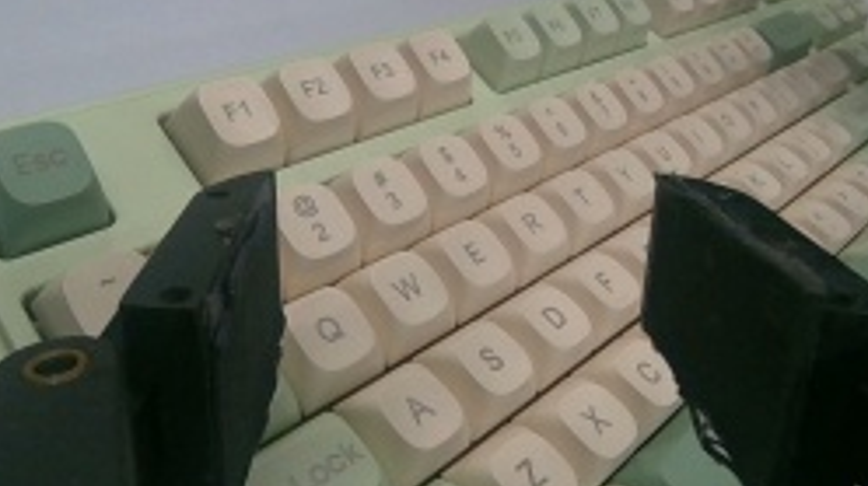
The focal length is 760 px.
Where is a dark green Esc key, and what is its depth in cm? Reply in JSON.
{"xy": [29, 183], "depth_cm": 11.8}
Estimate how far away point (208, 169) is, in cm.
14.2
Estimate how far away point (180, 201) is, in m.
0.14
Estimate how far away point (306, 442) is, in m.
0.11
